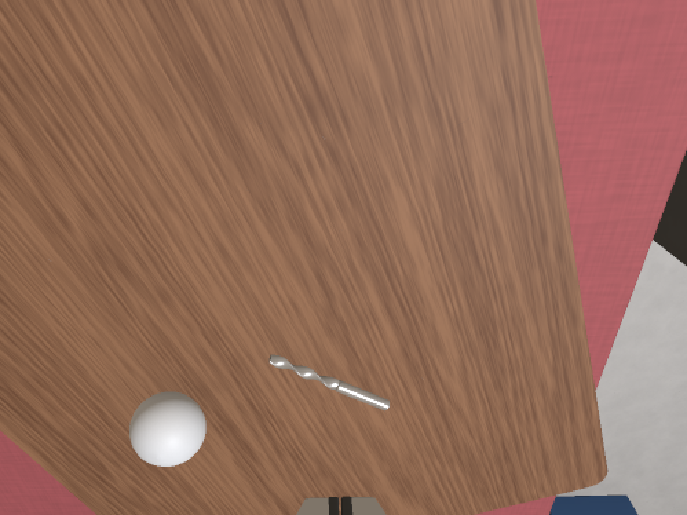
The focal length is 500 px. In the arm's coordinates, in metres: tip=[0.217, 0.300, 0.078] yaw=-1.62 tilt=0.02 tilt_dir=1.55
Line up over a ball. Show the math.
Ball: at (167, 428)
Where the gripper would land: (330, 246)
Offset right in the picture ≈ -0.089 m
Offset up in the picture ≈ -0.090 m
Picture right, in the arm's axes = (cos(yaw), sin(yaw)) = (cos(-1.62), sin(-1.62)) = (-0.049, -0.999)
Picture up, in the arm's axes = (-sin(yaw), cos(yaw)) = (0.999, -0.049)
Move = offset right × picture right + offset up × picture up = -0.089 × (-0.049, -0.999) + (-0.090) × (0.999, -0.049) = (-0.086, 0.093) m
New position = tip + move = (0.217, 0.300) + (-0.086, 0.093) = (0.131, 0.393) m
Length of the move = √((-0.086)² + 0.093²) = 0.127 m
Already lined up (within 0.02 m)? 0.127 ≥ 0.02, so no
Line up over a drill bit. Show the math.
Drill bit: at (332, 383)
Where the gripper would land: (330, 246)
Offset right in the picture ≈ 0.001 m
Offset up in the picture ≈ -0.086 m
Picture right, in the arm's axes = (cos(yaw), sin(yaw)) = (cos(-1.62), sin(-1.62)) = (-0.049, -0.999)
Picture up, in the arm's axes = (-sin(yaw), cos(yaw)) = (0.999, -0.049)
Move = offset right × picture right + offset up × picture up = 0.001 × (-0.049, -0.999) + (-0.086) × (0.999, -0.049) = (-0.086, 0.003) m
New position = tip + move = (0.217, 0.300) + (-0.086, 0.003) = (0.131, 0.303) m
Length of the move = √((-0.086)² + 0.003²) = 0.086 m
Already lined up (within 0.02 m)? 0.086 ≥ 0.02, so no
